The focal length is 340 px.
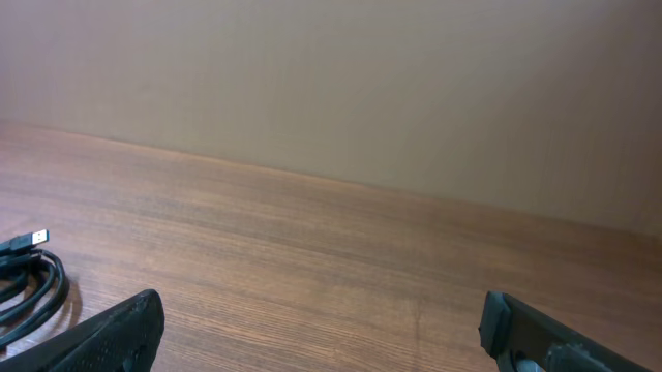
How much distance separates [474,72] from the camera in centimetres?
53.0

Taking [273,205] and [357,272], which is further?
[273,205]

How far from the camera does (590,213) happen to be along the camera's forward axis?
0.58 meters

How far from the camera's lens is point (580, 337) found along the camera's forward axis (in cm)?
6.8

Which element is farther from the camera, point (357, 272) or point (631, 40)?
point (631, 40)

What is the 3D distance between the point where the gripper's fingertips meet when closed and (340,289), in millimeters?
288

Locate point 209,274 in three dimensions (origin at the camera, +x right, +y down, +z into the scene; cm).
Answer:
(-13.0, 9.8, 36.8)

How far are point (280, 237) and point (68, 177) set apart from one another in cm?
36.3

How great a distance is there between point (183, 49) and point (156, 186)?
25.2cm

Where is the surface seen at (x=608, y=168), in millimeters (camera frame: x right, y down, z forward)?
(467, -27, 551)

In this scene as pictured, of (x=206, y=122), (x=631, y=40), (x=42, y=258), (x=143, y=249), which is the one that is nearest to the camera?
(x=42, y=258)

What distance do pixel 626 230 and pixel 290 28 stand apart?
68.0cm

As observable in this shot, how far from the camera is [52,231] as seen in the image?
399 millimetres

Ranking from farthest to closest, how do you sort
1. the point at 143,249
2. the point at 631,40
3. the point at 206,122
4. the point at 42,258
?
the point at 206,122 → the point at 631,40 → the point at 143,249 → the point at 42,258

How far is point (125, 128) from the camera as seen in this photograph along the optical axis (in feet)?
2.22

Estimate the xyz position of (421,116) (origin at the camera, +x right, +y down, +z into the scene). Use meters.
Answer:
(0.160, -0.118, 0.571)

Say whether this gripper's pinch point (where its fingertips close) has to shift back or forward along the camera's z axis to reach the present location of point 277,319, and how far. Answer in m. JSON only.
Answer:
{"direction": "forward", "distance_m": 0.228}

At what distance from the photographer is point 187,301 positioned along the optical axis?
32.9 centimetres

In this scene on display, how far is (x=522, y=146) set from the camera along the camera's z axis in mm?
562

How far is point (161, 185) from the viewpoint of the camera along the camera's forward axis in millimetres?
535

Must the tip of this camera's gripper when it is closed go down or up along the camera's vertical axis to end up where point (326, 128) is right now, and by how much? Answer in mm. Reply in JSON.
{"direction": "up", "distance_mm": 137}

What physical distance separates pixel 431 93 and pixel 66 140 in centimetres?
70.1

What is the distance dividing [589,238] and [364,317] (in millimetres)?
447

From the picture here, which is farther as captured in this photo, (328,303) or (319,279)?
(319,279)

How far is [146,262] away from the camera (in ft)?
1.22

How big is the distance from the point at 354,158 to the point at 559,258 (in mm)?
353

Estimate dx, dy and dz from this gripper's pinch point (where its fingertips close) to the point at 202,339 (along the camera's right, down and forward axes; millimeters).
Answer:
(-110, 101, 198)
